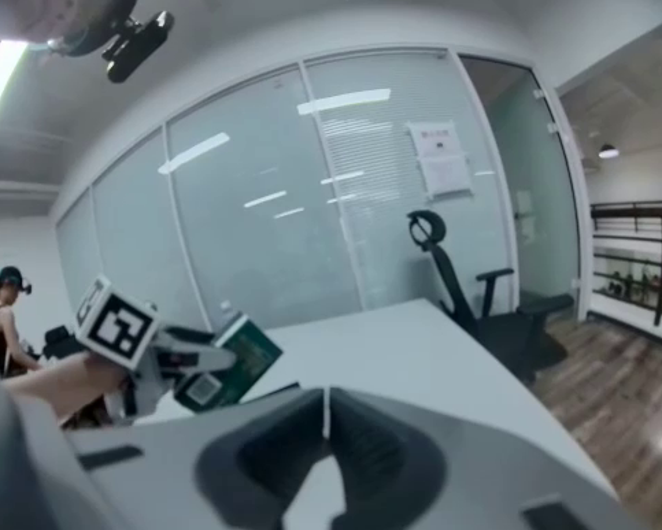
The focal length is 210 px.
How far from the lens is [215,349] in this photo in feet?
0.74

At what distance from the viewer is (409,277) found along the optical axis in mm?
1204

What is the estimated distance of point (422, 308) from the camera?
31.13 inches

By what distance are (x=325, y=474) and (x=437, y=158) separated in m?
1.49

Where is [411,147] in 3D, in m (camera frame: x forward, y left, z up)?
(1.142, -0.487, 0.723)

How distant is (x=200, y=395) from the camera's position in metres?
0.22

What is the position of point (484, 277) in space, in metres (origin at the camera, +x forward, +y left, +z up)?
(1.040, -0.890, -0.052)

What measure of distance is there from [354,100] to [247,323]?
1445 mm

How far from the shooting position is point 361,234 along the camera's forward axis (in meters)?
1.20

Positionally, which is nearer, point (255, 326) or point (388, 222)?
point (255, 326)

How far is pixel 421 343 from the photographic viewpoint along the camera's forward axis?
1.794ft

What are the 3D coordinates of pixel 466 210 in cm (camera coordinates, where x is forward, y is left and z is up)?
(115.2, -84.0, 35.7)

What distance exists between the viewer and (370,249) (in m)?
1.21

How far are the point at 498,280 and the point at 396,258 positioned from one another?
75.3 cm

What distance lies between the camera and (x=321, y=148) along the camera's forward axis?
117.1 centimetres

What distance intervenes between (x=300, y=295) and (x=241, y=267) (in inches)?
16.61

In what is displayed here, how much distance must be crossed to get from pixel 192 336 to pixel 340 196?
42.42 inches

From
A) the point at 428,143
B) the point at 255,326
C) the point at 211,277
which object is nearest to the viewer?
the point at 255,326

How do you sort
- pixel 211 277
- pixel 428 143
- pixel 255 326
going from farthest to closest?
1. pixel 211 277
2. pixel 428 143
3. pixel 255 326

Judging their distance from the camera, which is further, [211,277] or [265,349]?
[211,277]

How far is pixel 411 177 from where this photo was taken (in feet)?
3.80

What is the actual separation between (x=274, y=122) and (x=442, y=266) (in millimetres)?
1273
